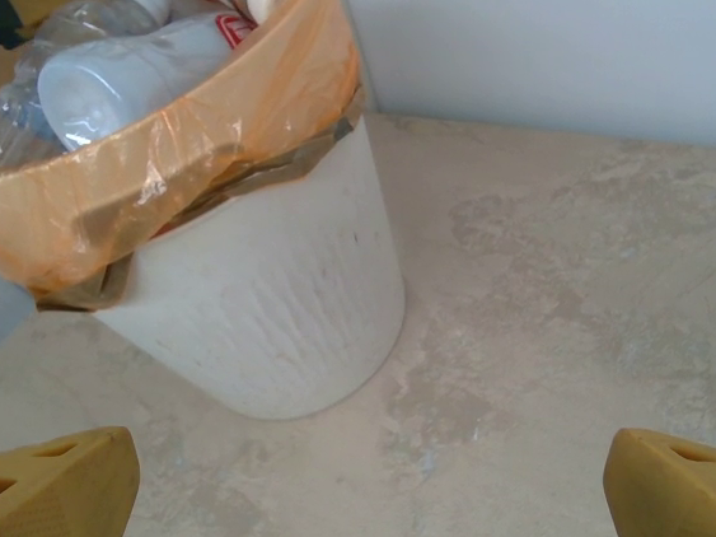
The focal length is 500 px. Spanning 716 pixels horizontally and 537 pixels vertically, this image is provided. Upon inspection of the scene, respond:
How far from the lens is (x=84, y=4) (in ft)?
0.849

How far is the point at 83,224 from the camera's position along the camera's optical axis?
0.208 m

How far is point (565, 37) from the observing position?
50.4cm

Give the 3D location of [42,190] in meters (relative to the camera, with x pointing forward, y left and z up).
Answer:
(0.201, 0.126, 0.031)

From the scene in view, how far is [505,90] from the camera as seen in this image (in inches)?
23.16

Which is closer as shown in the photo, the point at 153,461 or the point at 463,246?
the point at 153,461

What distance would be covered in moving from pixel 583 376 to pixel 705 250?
163 mm

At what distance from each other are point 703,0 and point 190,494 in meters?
0.602

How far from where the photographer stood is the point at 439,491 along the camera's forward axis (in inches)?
14.37

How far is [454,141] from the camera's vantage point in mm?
610

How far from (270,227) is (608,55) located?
1.392 ft

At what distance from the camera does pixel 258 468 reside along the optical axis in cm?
41.7

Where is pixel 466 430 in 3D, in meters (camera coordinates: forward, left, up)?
(0.387, -0.084, -0.126)

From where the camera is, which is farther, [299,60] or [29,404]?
[29,404]

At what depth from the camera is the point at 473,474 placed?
0.366 meters

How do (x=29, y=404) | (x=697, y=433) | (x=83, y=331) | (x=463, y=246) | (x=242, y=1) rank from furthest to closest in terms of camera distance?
1. (x=83, y=331)
2. (x=29, y=404)
3. (x=463, y=246)
4. (x=697, y=433)
5. (x=242, y=1)

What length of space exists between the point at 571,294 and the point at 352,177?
0.250m

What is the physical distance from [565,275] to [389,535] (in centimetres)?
26.4

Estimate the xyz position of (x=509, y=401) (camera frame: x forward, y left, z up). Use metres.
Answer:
(0.392, -0.120, -0.105)

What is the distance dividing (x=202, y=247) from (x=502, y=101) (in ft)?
1.561

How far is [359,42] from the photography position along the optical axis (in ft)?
2.140

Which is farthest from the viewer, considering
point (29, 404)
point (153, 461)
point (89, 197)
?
point (29, 404)

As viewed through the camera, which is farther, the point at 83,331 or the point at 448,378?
the point at 83,331
